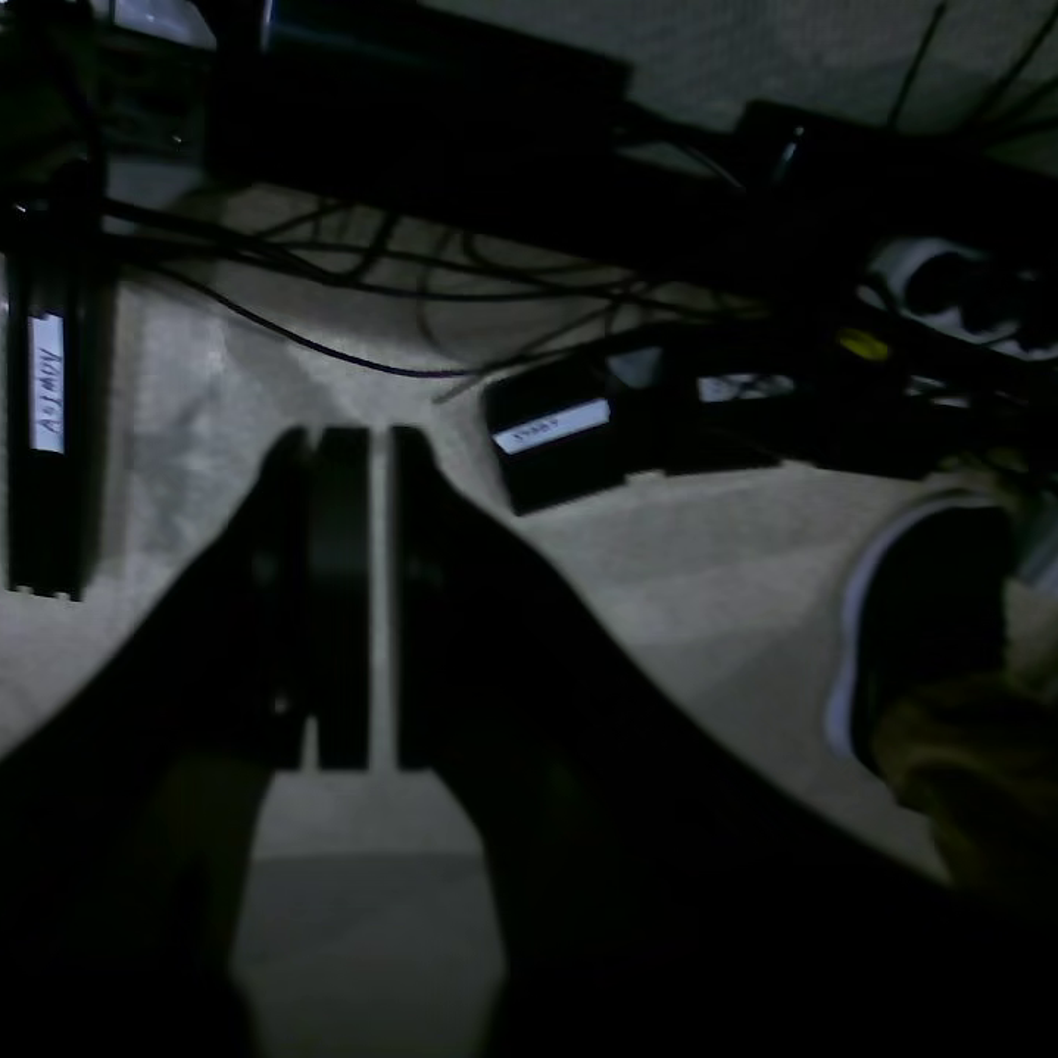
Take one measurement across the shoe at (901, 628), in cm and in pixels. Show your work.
True span ~ 12.2 cm
Edges: (843, 619), (1004, 645)
Apparent span = sqrt((1004 - 843)**2 + (645 - 619)**2) = 163 px
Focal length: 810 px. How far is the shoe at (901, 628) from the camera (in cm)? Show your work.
Distance = focal length * true span / apparent span = 810 * 12.2 / 163 = 60.6 cm
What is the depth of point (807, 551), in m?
0.643
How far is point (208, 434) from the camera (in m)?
0.621
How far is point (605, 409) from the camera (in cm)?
54.7
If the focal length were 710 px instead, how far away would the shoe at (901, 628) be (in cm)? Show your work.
Distance = focal length * true span / apparent span = 710 * 12.2 / 163 = 53.1 cm
